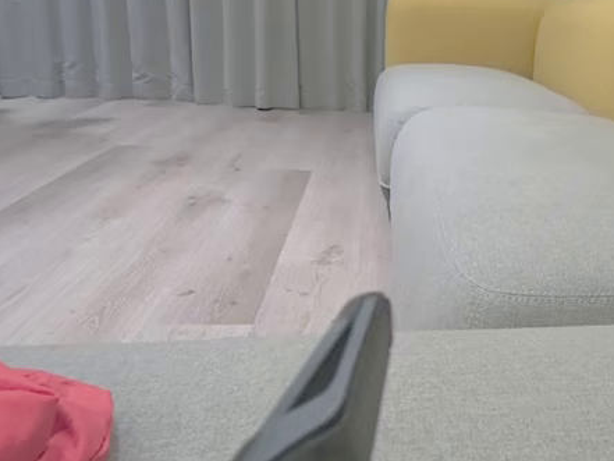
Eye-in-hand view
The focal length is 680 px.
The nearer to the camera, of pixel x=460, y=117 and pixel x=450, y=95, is pixel x=460, y=117.
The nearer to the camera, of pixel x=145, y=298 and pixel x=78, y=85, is pixel x=145, y=298.
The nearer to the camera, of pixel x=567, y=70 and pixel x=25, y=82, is pixel x=567, y=70.
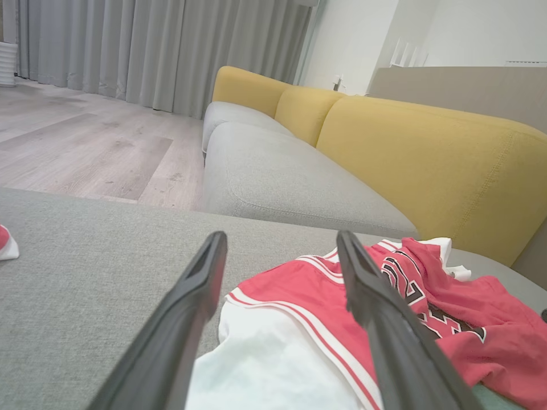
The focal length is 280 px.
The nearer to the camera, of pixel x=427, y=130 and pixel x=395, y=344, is pixel x=395, y=344.
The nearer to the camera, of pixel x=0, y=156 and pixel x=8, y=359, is pixel x=8, y=359.
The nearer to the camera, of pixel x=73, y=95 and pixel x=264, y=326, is pixel x=264, y=326.
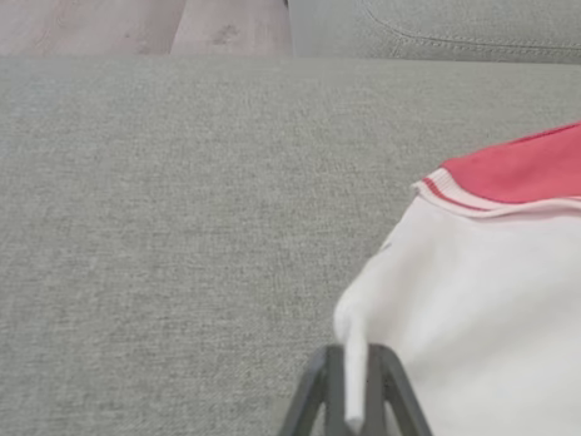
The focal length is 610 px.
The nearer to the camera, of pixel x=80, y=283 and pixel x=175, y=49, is pixel x=80, y=283.
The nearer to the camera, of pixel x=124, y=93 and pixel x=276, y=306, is pixel x=276, y=306.
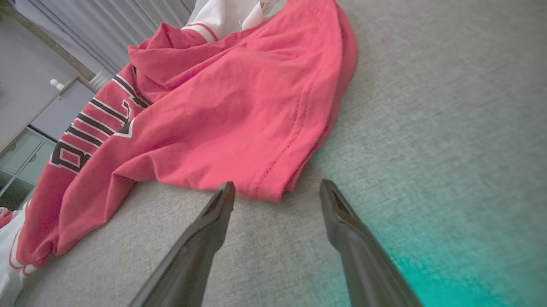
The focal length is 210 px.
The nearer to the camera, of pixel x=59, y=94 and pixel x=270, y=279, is pixel x=270, y=279.
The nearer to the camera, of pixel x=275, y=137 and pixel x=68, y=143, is pixel x=275, y=137.
